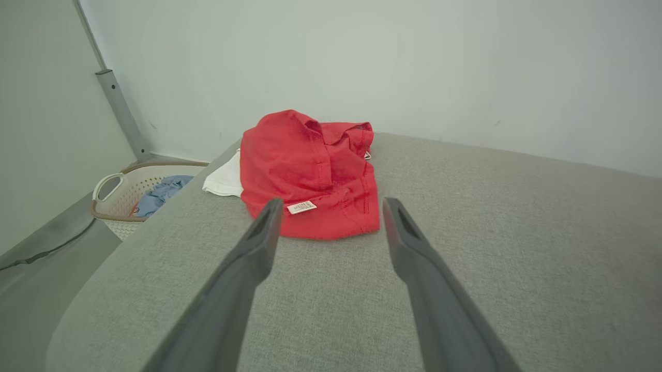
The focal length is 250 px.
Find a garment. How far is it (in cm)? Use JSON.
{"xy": [310, 175], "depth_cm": 31.4}
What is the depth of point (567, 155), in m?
0.58
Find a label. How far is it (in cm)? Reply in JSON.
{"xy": [302, 207], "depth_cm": 27.5}
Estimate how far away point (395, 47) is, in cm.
55.2
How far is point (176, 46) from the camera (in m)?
0.68
